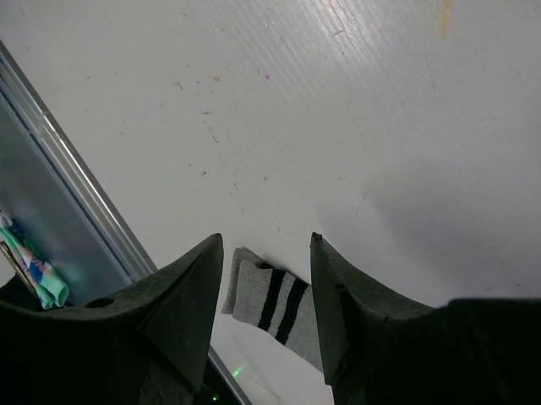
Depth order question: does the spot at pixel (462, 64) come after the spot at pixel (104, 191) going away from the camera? No.
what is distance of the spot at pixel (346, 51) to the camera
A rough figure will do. About 161 mm.
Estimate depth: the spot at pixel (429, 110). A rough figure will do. About 151 mm.
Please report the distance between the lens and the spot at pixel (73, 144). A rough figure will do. About 386 mm.
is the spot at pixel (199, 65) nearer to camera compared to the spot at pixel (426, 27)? No.
